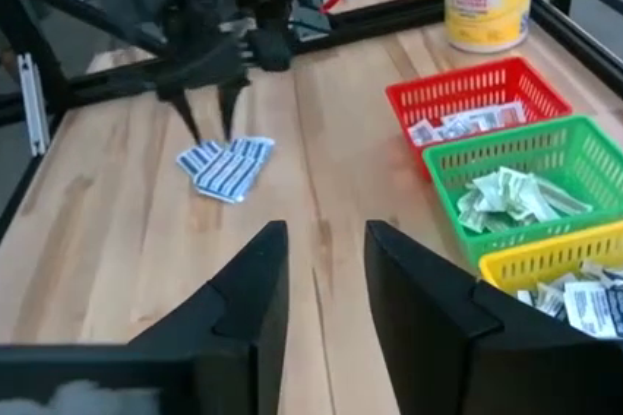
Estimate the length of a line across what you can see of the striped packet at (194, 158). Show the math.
Real size ≈ 5.3 cm
Edges: (184, 169), (213, 140)
Size in the image = √((213 - 184)² + (169 - 140)²) = 41 px
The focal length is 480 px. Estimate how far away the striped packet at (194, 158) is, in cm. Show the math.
Depth = focal length · real size / size in the image = 480 · 5.3 / 41 = 62.0 cm
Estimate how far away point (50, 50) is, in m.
0.718
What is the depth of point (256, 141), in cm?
59.5
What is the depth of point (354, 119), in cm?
59.0
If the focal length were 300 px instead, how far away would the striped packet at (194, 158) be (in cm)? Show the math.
Depth = focal length · real size / size in the image = 300 · 5.3 / 41 = 38.8 cm
